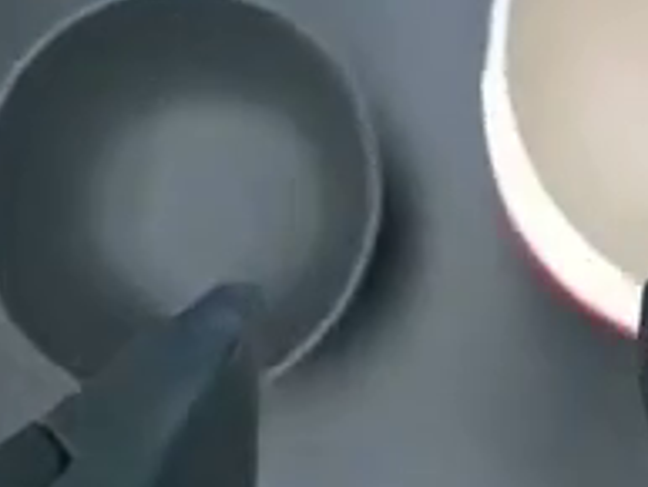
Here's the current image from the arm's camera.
**Question:** Tell me the distance between the camera and pixel (209, 250). I need it in cm. No need to be exact. Tell me briefly.
**Answer:** Around 45 cm.

**Question:** Tell me the distance between the camera and pixel (585, 391). I need it in cm. No need to be exact. Tell me briefly.
**Answer:** Around 42 cm.

**Question:** Tell me the distance between the camera and pixel (609, 233). I need it in cm. No need to be exact. Tell me briefly.
**Answer:** Around 36 cm.

**Question:** Tell me the distance between the camera and pixel (508, 374). I need it in cm. No need to be exact. Tell me briefly.
**Answer:** Around 43 cm.

**Question:** Tell me the distance between the camera and pixel (293, 287). I need it in cm. No need to be exact. Tell me briefly.
**Answer:** Around 43 cm.

**Question:** Tell me the distance between the camera and pixel (364, 5). I need it in cm. No need to be exact. Tell me briefly.
**Answer:** Around 45 cm.

**Question:** Pixel (209, 250) and pixel (99, 260): distance (cm)? No need to be exact. Tell me briefly.
**Answer:** ~5 cm

**Question:** Say how far pixel (508, 374) is from pixel (609, 233). I need it in cm. No need to be exact. Tell me briefly.
**Answer:** I get 9 cm.

